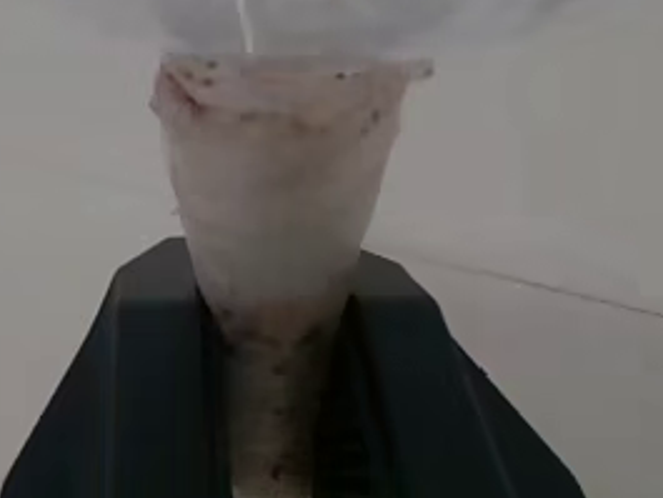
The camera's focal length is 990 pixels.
camera to the point at (256, 341) distance pls About 7.7cm
camera to the point at (514, 441) distance pls About 7.1cm
camera to the point at (251, 311) distance pls About 7.5cm
camera to the point at (123, 294) distance pls About 7.5cm
